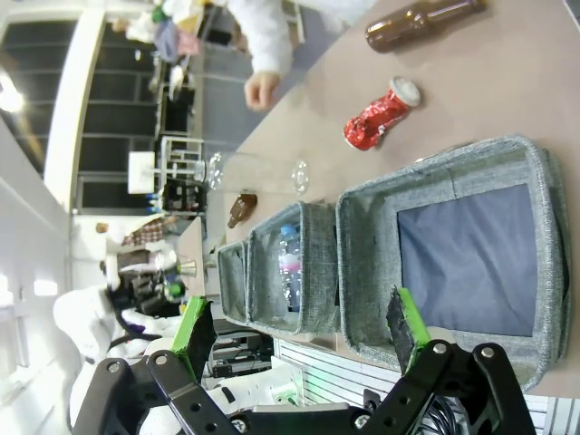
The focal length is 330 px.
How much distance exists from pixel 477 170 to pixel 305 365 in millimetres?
824

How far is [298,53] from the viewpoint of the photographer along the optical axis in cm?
255.4

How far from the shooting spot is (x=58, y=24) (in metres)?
4.091

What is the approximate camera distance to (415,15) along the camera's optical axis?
350 millimetres

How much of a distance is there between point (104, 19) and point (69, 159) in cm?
279.8

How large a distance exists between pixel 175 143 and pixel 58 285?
302.4 cm

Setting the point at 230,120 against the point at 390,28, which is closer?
the point at 390,28

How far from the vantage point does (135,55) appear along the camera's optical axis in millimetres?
5237

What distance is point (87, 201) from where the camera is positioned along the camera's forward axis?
4971mm

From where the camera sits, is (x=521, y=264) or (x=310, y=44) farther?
(x=310, y=44)

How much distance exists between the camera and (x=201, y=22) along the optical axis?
209.9 cm

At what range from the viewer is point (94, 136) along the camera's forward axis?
4.984m

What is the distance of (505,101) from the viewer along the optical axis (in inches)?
11.53

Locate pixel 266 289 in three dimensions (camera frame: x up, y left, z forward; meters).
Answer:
(-0.153, 0.056, 0.760)

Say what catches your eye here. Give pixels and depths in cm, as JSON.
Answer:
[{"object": "can", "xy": [381, 113], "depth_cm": 42.9}, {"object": "basket", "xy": [534, 263], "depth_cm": 26.6}]

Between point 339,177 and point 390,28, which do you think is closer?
point 390,28

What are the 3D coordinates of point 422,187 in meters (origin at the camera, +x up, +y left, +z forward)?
(0.047, -0.169, 0.398)

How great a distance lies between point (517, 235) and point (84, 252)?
6047 mm
